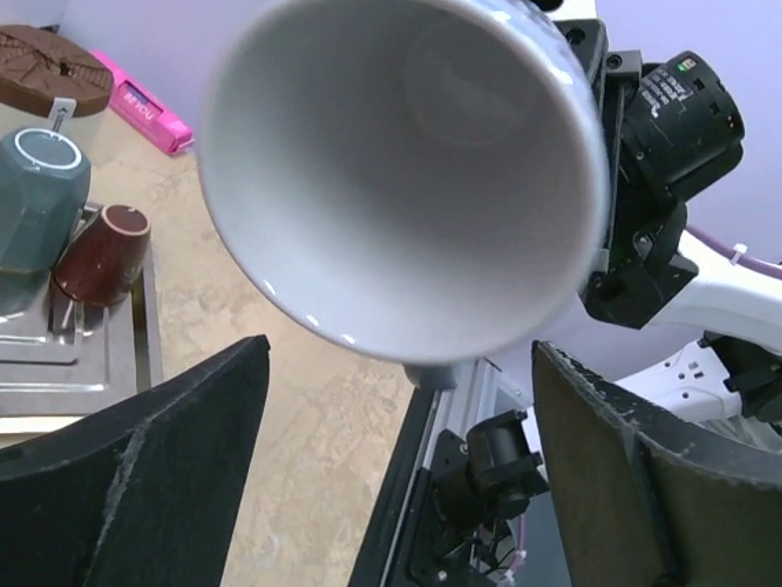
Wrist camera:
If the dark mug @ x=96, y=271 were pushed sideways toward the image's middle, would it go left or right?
right
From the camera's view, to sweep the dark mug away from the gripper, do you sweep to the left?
yes
